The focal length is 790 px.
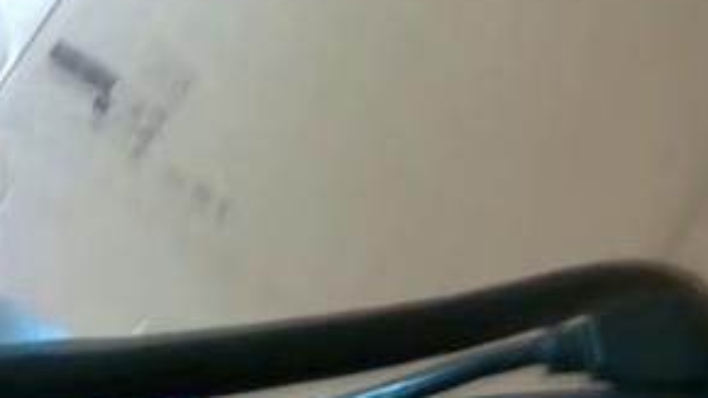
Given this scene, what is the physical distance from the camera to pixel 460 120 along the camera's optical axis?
878 mm

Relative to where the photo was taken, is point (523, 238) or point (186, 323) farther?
point (186, 323)

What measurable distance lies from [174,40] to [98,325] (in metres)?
0.34

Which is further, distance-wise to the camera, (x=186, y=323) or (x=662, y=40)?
(x=186, y=323)

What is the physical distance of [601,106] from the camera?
85.3 cm

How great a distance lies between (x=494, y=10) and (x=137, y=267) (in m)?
0.50

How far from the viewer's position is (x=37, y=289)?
980 millimetres

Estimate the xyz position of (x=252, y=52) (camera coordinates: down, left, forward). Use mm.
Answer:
(-163, 108, 912)

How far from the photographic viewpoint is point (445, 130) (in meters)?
0.88

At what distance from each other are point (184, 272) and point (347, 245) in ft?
0.63

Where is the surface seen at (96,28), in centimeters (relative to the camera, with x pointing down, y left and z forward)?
(-19.1, 28.2, 94.0)

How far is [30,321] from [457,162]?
0.53 m

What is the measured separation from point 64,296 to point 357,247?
34.6cm

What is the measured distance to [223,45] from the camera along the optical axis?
91.7 centimetres

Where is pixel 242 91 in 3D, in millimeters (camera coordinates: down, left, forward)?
(-120, 119, 919)

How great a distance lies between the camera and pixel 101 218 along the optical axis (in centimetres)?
96.1

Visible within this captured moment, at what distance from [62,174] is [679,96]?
70.6 cm

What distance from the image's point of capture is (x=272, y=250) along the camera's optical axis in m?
0.93

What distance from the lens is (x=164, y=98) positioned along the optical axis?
3.068 feet

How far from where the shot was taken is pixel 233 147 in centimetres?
92.7
